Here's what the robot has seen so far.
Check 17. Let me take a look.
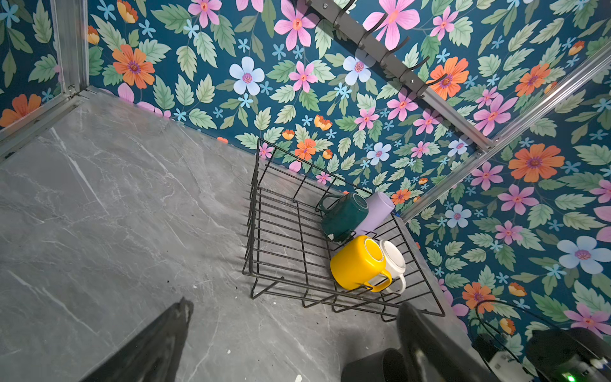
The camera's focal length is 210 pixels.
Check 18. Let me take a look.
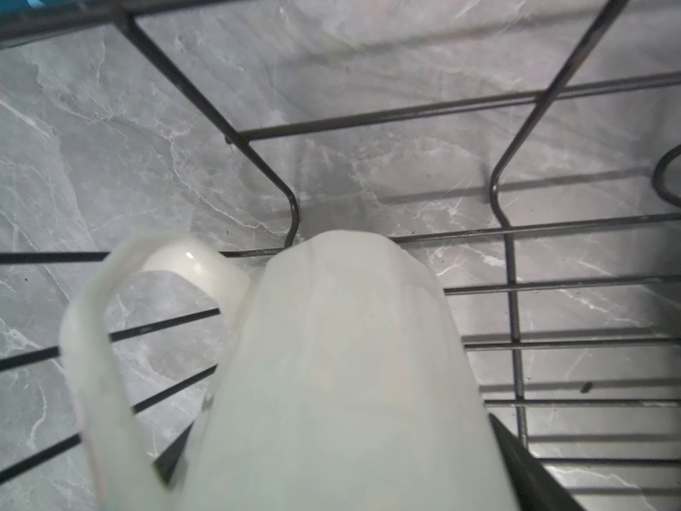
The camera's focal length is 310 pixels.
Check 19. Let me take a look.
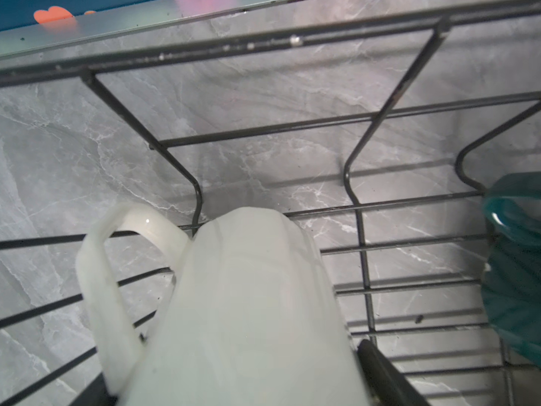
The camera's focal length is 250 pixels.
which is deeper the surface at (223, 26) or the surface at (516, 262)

The surface at (223, 26).

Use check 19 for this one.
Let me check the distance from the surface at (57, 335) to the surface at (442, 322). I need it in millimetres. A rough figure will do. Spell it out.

Two hundred eighty-eight millimetres.

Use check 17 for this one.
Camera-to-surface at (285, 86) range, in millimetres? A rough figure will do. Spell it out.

Five hundred eighty-six millimetres.

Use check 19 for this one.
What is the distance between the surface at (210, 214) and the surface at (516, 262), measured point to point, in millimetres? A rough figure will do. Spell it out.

One hundred eighty-six millimetres.

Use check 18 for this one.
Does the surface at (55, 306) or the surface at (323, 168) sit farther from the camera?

The surface at (55, 306).

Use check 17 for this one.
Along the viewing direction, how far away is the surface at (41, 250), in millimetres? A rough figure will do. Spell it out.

Two hundred seventy-seven millimetres.

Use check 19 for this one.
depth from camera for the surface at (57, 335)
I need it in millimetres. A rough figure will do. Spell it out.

One hundred seventy-seven millimetres.

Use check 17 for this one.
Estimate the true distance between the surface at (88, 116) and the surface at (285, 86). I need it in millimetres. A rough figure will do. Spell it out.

Four hundred forty-six millimetres.

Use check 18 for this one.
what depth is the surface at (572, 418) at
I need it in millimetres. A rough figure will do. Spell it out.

One hundred fifty-six millimetres.

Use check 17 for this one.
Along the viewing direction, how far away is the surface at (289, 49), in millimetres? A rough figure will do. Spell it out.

Five hundred twenty-nine millimetres.

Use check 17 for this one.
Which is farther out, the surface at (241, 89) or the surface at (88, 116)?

The surface at (241, 89).

